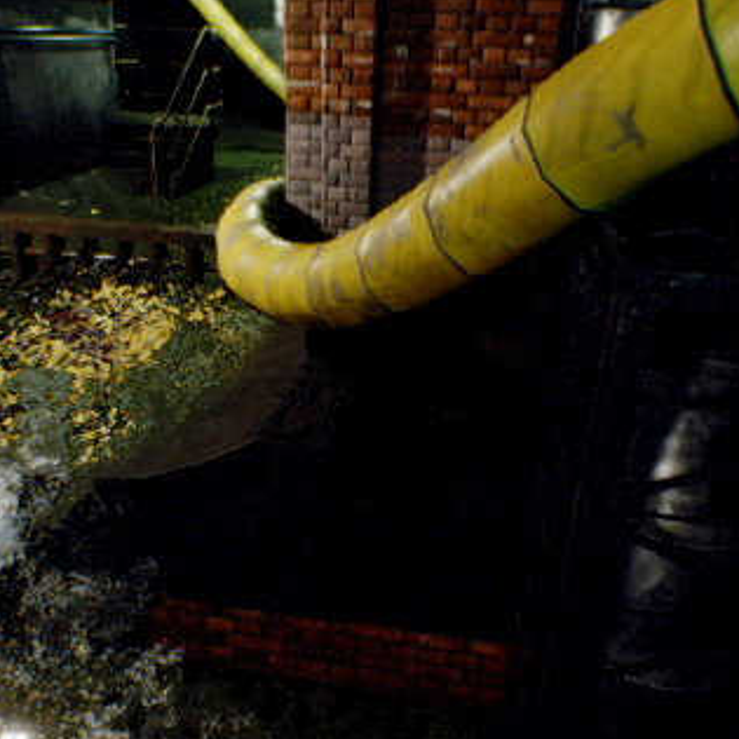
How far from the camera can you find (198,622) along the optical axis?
398 centimetres

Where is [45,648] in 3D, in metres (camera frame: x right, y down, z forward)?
(-1.99, 1.72, 4.53)

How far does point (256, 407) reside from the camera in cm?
387

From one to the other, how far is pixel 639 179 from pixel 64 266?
5.35 metres

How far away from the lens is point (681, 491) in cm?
223

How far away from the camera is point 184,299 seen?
6105mm

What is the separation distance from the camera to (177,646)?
13.4 ft

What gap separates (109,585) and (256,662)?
2.94ft

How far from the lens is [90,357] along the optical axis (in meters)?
5.37

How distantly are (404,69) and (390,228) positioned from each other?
8.40 feet

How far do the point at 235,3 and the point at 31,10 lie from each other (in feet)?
21.6

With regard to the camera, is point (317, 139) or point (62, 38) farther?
point (62, 38)

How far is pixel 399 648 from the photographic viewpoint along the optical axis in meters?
3.83

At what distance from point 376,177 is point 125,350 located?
2.22m

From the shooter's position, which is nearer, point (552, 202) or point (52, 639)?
point (552, 202)

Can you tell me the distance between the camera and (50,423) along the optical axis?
4.69 metres

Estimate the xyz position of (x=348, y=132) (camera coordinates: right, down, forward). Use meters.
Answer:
(-0.15, -1.55, 4.98)

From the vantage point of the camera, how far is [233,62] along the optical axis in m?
14.8

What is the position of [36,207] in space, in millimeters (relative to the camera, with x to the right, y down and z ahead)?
(-3693, -1777, 8265)

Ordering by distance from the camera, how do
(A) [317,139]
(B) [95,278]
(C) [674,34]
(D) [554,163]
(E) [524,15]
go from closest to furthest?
1. (C) [674,34]
2. (D) [554,163]
3. (E) [524,15]
4. (A) [317,139]
5. (B) [95,278]

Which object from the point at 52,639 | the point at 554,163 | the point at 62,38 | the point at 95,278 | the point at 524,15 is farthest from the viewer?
the point at 62,38

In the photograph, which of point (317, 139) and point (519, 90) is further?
point (317, 139)

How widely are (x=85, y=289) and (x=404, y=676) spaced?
13.3 feet
